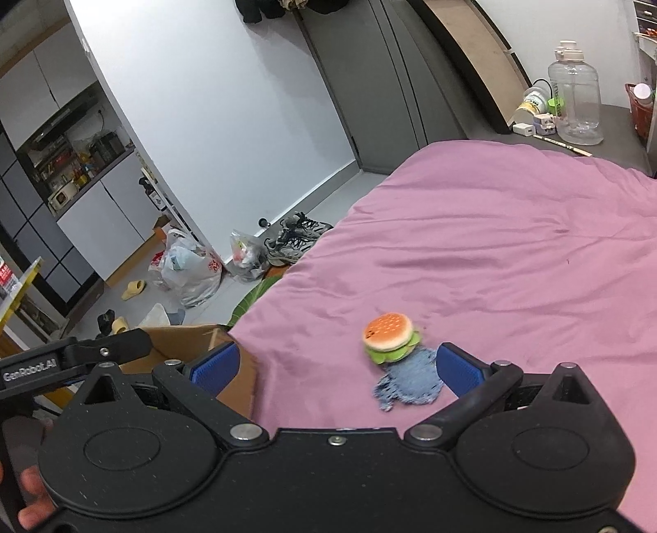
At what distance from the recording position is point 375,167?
63.04 inches

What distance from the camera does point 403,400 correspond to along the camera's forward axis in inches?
9.84

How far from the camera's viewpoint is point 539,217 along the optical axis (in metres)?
0.332

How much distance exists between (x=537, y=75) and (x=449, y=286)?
2.890 ft

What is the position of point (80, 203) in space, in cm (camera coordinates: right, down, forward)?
(-188.8, -50.2, 162.5)

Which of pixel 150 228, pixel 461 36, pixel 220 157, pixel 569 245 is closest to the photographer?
pixel 569 245

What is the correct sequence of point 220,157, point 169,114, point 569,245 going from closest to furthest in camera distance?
point 569,245 → point 169,114 → point 220,157

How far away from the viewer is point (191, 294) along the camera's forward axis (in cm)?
127.9

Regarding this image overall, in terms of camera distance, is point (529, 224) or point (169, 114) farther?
point (169, 114)

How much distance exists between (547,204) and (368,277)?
272mm

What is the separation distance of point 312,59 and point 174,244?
1120mm

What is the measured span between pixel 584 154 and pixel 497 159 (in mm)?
199

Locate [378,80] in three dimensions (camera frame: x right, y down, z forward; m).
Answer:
(0.183, -0.834, 1.145)

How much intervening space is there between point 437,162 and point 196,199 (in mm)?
1026

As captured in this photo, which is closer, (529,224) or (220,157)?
(529,224)

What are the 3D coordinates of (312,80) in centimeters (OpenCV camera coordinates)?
(-11.8, -94.5, 130.9)

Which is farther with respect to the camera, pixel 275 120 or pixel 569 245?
pixel 275 120

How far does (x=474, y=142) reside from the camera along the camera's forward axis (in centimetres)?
51.5

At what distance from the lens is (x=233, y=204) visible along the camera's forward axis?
50.95 inches

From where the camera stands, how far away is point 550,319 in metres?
0.240

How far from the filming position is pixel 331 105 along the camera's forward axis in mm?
1432

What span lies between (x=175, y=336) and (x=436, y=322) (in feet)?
0.968

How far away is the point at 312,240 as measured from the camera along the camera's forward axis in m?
1.219
